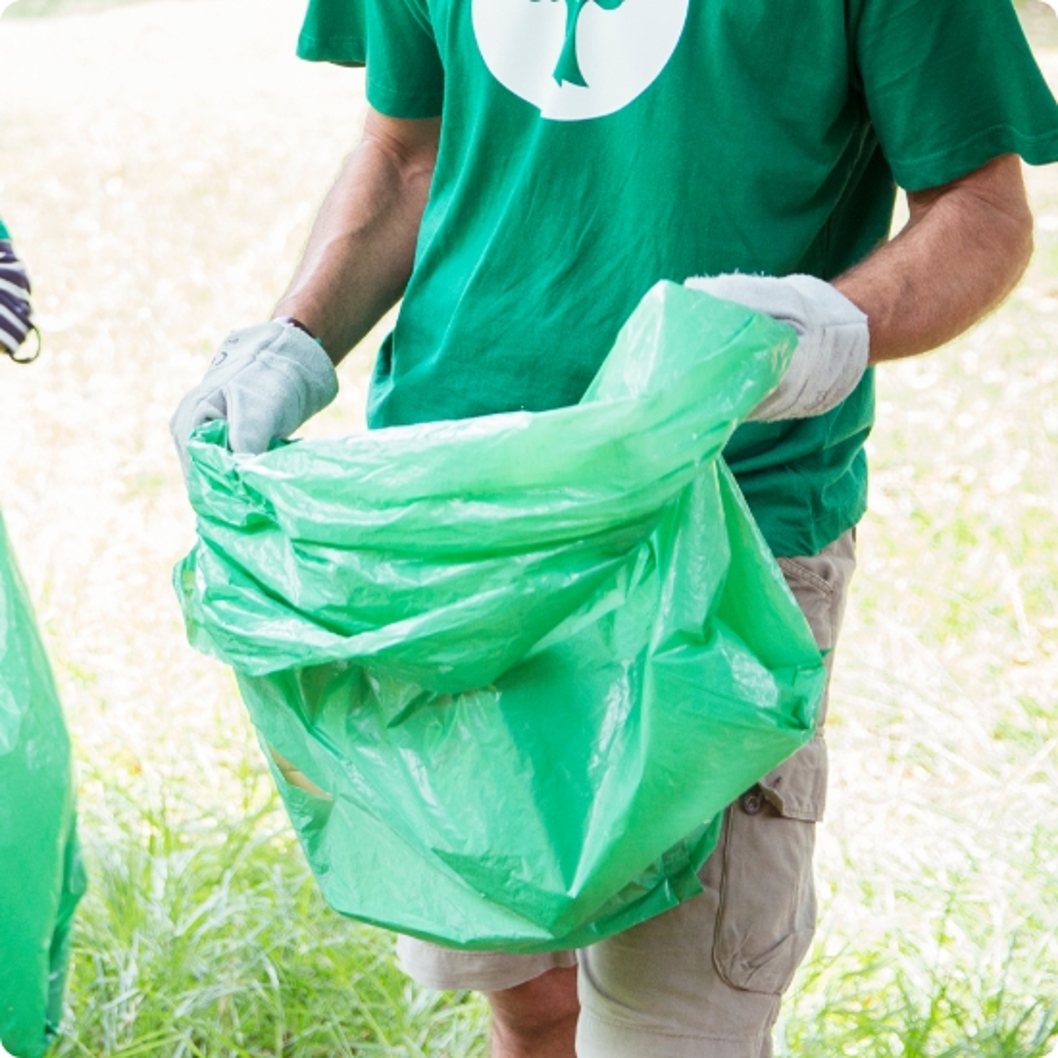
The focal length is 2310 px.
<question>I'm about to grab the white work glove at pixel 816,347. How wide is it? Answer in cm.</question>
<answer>I'd estimate 12.2 centimeters.</answer>
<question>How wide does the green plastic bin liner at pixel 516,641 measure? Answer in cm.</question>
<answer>It's about 56.7 centimeters across.</answer>
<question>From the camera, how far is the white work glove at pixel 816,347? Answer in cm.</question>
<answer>That's 187.1 centimeters.</answer>
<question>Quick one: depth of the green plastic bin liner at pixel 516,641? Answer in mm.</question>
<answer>That's 1897 millimeters.</answer>
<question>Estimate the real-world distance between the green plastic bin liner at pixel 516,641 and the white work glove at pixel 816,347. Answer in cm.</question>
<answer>About 34.3 centimeters, straight-line.</answer>
